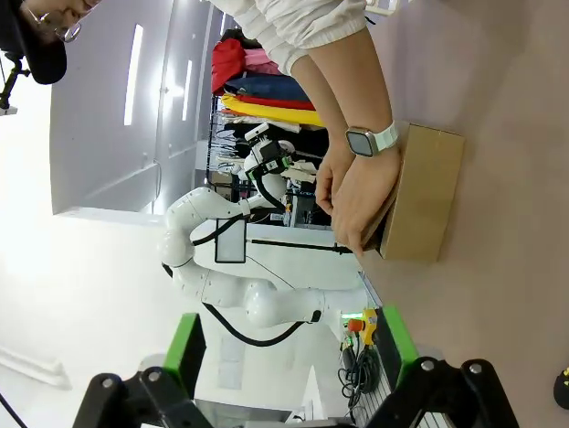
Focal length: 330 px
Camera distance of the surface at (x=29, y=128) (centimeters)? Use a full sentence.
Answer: The surface at (x=29, y=128) appears at a camera distance of 174.8 centimeters.
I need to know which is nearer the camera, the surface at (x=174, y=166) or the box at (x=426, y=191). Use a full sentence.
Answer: Looking at the surface at (x=174, y=166) and the box at (x=426, y=191), what sits nearer the lens is the box at (x=426, y=191).
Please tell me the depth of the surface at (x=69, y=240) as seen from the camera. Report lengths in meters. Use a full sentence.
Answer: The surface at (x=69, y=240) appears at a camera distance of 1.937 meters.
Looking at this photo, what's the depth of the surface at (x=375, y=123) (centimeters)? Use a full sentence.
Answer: The camera sees the surface at (x=375, y=123) at a depth of 37.4 centimeters.
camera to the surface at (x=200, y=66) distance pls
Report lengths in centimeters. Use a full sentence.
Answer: The surface at (x=200, y=66) appears at a camera distance of 572.3 centimeters.
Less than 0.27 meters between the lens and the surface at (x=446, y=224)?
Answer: nope
